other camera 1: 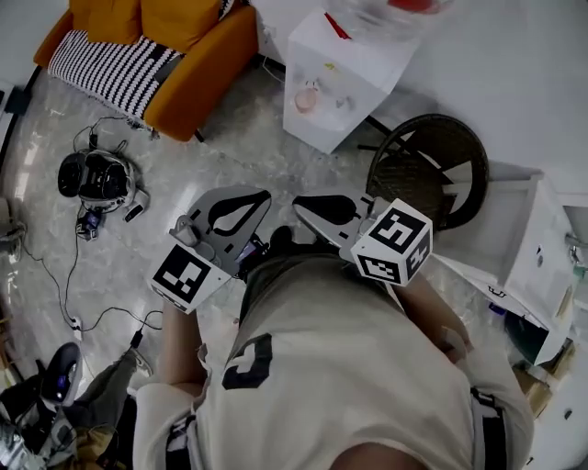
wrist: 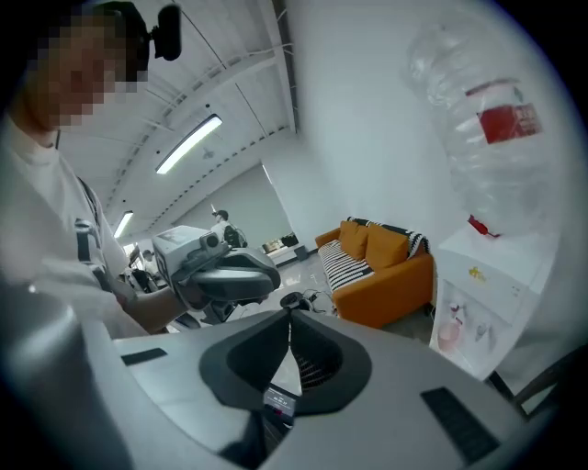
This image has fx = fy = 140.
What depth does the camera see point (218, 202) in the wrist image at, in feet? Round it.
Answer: approximately 10 feet
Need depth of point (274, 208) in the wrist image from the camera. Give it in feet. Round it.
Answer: approximately 10 feet
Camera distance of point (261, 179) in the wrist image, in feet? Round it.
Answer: approximately 10 feet
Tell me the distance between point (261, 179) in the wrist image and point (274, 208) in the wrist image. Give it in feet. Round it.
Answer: approximately 2 feet
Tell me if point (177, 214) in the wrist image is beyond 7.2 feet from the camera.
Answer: yes
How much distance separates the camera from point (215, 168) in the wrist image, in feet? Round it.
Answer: approximately 9 feet
